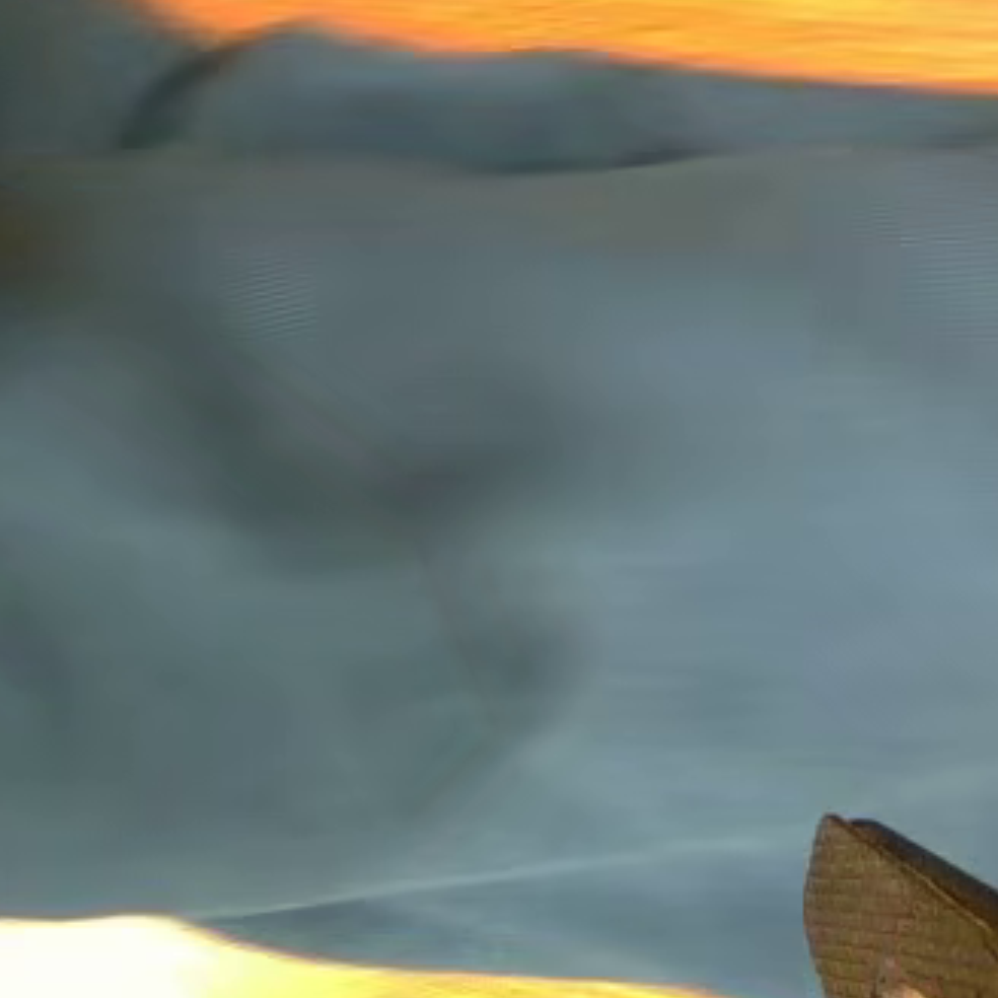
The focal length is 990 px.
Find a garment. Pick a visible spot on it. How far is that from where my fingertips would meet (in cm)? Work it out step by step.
Where the fingertips would meet: pixel (402, 861), depth ≈ 9.5 cm
Garment: pixel (518, 512), depth ≈ 19.0 cm
Forward = object depth − fingertip depth = 19.0 − 9.5 = 9.5 cm
Right of the fingertips ≈ 2.2 cm
Down from the fingertips ≈ -3.2 cm
Straight-line distance = √(forward² + right² + down²) = √(9.5² + 2.2² + (-3.2)²) = 10.3 cm
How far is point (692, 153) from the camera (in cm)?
17.0
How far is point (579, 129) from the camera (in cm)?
17.3
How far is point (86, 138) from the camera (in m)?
0.190
